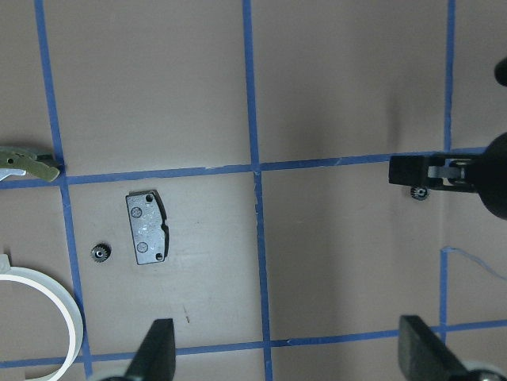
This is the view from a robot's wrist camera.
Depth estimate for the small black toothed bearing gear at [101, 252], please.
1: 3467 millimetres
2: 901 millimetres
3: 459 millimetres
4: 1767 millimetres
3
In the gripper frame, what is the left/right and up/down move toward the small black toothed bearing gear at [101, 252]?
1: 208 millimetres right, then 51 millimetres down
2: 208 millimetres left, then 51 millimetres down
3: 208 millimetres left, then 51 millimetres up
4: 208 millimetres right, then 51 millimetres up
2
